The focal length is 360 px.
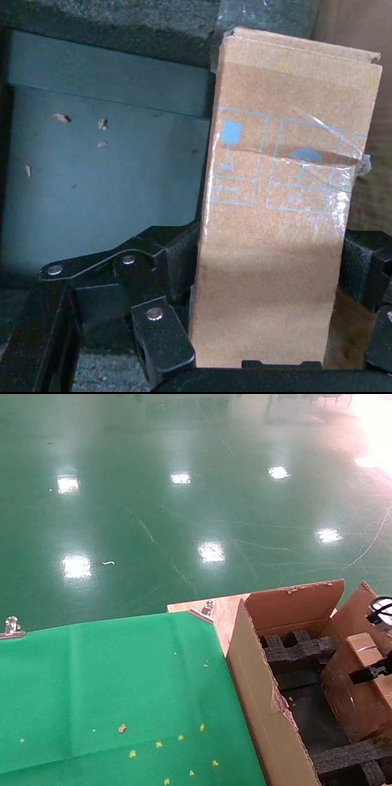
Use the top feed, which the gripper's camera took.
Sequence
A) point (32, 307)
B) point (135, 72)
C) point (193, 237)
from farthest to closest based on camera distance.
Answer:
point (135, 72), point (193, 237), point (32, 307)

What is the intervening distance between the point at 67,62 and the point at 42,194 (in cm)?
11.6

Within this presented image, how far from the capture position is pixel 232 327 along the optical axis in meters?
0.130

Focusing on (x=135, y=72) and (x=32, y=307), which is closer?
(x=32, y=307)

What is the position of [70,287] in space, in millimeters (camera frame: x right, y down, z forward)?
(-34, 25, 102)

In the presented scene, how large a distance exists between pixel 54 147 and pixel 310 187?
265 millimetres

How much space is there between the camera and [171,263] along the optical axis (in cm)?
12.2

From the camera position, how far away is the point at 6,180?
1.097ft

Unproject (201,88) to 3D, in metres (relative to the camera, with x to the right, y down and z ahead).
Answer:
(0.006, -0.091, 0.304)

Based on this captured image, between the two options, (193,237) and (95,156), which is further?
(95,156)

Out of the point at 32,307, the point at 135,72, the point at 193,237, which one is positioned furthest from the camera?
the point at 135,72

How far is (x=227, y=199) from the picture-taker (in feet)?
0.402

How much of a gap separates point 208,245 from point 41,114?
9.90 inches

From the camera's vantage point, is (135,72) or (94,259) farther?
(135,72)

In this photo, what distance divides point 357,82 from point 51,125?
0.902 ft

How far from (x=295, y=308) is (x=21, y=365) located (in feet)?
0.289

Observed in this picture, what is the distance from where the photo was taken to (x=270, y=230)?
0.404 ft

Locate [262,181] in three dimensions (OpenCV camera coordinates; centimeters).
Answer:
(2.3, -0.5, 12.0)

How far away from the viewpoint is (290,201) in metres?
0.121

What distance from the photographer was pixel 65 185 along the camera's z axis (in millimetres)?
333

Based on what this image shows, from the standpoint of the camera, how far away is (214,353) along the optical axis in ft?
0.435

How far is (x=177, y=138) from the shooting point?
324mm
